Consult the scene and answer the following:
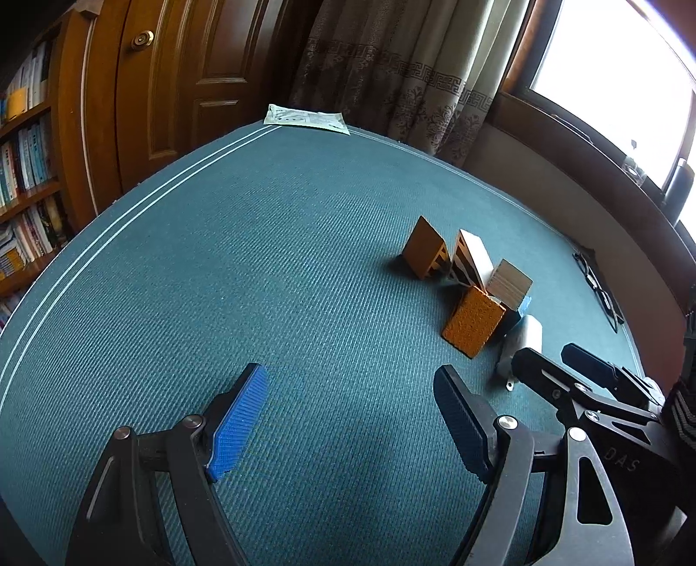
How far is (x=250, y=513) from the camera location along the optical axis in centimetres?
8.0

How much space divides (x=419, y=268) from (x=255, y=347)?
0.13 m

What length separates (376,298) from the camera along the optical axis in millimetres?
177

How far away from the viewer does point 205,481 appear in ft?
0.15

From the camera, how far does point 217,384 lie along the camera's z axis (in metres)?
0.11

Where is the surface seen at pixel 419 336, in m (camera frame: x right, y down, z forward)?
(0.045, 0.027, 0.166)

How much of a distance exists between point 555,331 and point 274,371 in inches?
10.54

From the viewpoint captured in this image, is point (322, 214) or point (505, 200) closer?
point (322, 214)

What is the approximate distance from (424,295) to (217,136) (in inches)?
38.38

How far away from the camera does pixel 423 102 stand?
0.56 m

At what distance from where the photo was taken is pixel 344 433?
116mm

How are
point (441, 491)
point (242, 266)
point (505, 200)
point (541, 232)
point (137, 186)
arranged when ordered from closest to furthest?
point (441, 491)
point (242, 266)
point (137, 186)
point (541, 232)
point (505, 200)

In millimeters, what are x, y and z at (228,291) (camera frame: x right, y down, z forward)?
(-72, -2, 150)

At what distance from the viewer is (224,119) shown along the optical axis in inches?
28.74

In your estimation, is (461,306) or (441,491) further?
(461,306)

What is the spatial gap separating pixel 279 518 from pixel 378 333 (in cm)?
11.6

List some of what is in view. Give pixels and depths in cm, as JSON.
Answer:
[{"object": "green table mat", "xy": [260, 270], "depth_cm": 16.7}, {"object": "paper sheet", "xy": [306, 118], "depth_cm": 38.9}, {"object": "pale wooden block", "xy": [509, 283], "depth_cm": 16.7}, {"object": "white block", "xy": [473, 257], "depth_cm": 18.2}, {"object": "blue block", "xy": [524, 304], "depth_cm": 17.2}, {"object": "bumpy orange block", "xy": [471, 320], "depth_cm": 16.6}]

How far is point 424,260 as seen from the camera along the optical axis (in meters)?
0.19
